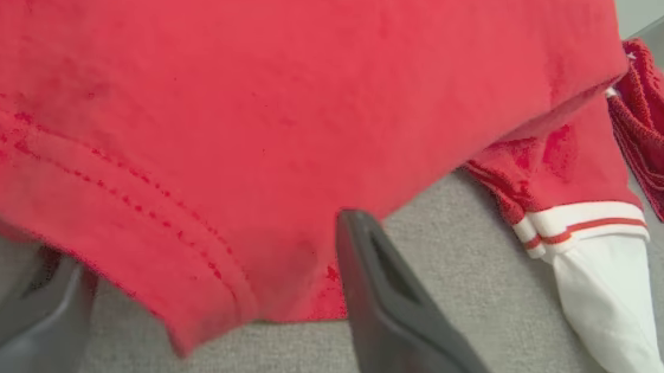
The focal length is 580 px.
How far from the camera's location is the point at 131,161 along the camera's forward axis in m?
0.101

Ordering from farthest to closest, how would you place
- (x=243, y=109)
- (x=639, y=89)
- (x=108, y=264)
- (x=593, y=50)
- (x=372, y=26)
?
(x=639, y=89) → (x=593, y=50) → (x=372, y=26) → (x=243, y=109) → (x=108, y=264)

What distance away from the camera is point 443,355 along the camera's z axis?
0.079m

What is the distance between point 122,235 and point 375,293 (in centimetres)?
4.3

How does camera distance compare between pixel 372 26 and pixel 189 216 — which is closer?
pixel 189 216

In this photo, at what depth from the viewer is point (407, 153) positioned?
153 mm

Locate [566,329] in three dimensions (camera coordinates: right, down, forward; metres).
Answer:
(0.100, 0.062, 0.275)

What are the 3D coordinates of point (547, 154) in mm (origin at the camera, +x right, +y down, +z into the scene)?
(96, -14, 289)

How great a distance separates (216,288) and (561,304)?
0.707 feet

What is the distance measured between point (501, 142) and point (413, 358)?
7.60 inches

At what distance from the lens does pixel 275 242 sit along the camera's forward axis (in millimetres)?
118

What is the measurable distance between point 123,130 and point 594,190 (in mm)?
254

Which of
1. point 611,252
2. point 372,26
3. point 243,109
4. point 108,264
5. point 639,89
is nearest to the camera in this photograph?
point 108,264

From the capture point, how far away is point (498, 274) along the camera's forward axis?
0.251 m

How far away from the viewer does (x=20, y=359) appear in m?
0.066

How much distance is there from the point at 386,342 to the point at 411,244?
132 millimetres

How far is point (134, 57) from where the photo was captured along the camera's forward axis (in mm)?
106

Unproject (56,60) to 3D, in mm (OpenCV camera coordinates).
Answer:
(-51, -24, 101)

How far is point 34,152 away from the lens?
9.6 centimetres

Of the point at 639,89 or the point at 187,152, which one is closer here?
the point at 187,152

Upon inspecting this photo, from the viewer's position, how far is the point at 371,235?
0.329ft

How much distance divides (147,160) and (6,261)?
41 mm

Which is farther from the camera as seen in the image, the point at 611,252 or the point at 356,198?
the point at 611,252
